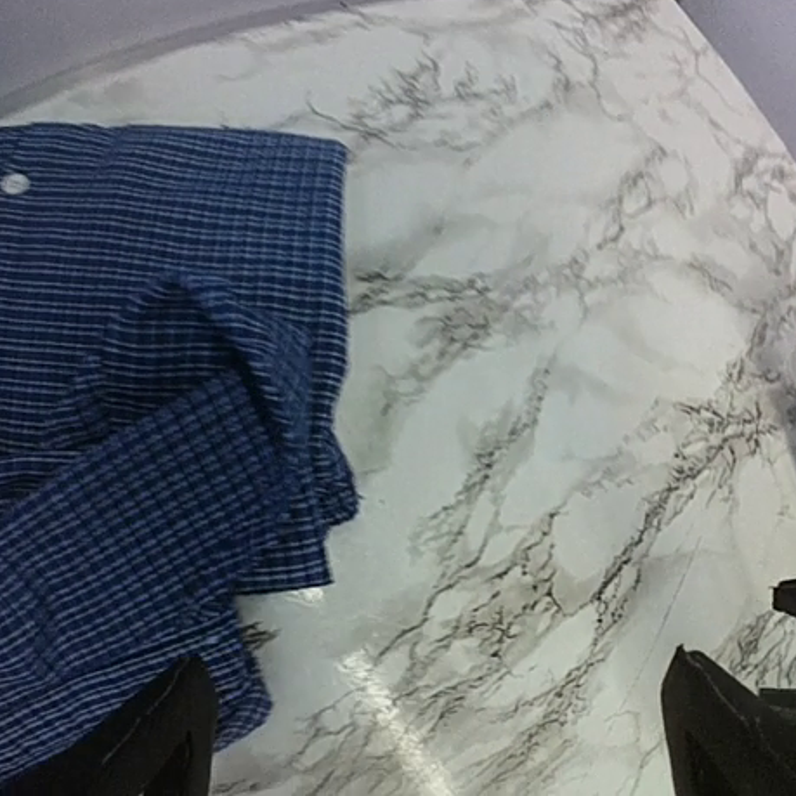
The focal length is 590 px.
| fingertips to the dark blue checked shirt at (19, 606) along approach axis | 6.7 cm |
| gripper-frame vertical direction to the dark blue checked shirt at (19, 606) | down |
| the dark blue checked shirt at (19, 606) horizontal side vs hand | left |
